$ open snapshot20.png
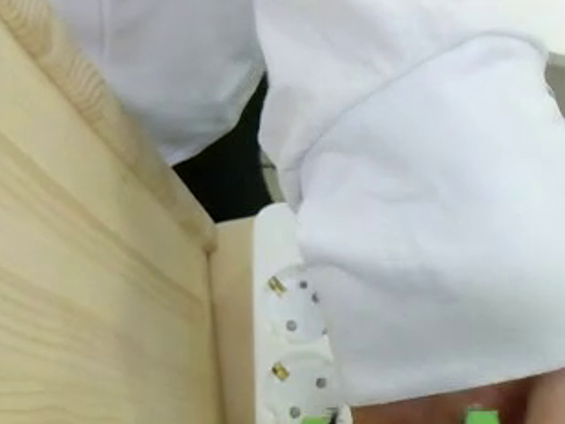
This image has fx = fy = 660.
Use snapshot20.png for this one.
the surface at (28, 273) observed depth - 165 millimetres
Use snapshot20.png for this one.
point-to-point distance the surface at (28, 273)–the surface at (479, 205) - 117 millimetres
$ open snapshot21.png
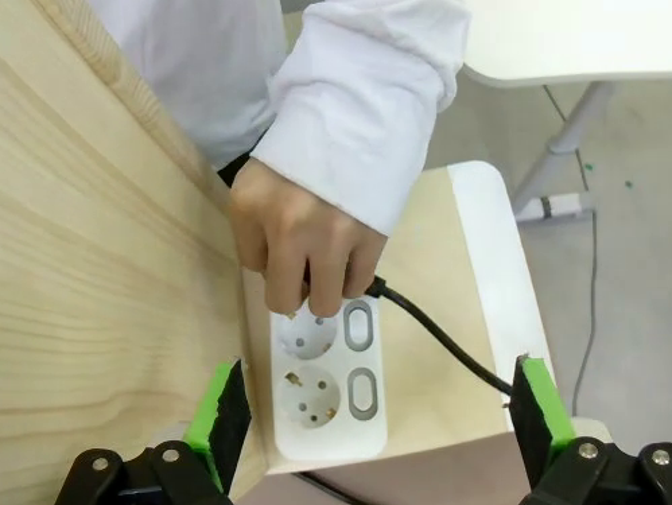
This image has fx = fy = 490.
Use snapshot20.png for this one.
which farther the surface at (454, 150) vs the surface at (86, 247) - the surface at (86, 247)
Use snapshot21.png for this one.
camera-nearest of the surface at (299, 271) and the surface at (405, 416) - the surface at (299, 271)
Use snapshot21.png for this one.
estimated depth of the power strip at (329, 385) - 290 millimetres
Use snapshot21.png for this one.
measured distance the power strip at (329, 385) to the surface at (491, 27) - 398 millimetres
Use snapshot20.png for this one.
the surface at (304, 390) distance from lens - 295 millimetres
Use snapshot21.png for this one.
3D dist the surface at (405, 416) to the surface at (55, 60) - 286 millimetres
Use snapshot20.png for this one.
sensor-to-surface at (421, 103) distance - 165 millimetres
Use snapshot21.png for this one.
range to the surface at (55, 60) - 136 millimetres
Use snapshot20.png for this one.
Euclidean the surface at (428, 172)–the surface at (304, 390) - 162 millimetres
